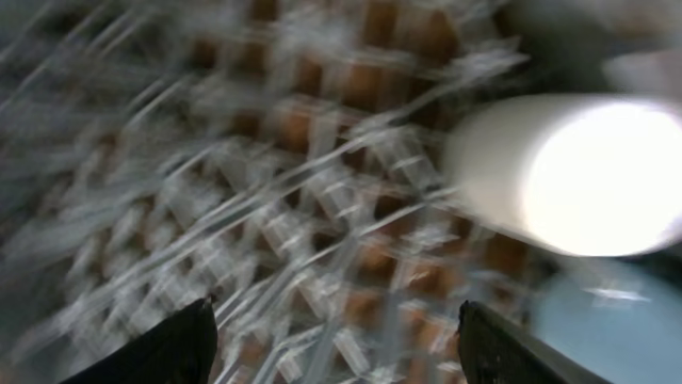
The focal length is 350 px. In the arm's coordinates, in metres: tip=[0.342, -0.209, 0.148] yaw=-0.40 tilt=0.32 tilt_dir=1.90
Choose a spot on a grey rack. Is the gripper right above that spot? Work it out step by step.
Grey rack: pixel (266, 213)
Where the gripper would land: (385, 203)
Gap right in the picture: about -0.086 m
Gap up in the picture: about -0.012 m
Picture right, in the arm's axes = (cos(yaw), sin(yaw)) = (cos(-0.40), sin(-0.40)) = (0.921, -0.389)
Picture up, in the arm's axes = (-sin(yaw), cos(yaw)) = (0.389, 0.921)
Move = gap right * picture right + gap up * picture up = -0.086 * (0.921, -0.389) + (-0.012) * (0.389, 0.921) = (-0.084, 0.022) m
Target = tip + move = (0.342, -0.209) + (-0.084, 0.022) = (0.258, -0.187) m
Length of the move = sqrt((-0.084)^2 + 0.022^2) = 0.087 m
Lined up (within 0.02 m)? 0.087 >= 0.02, so no
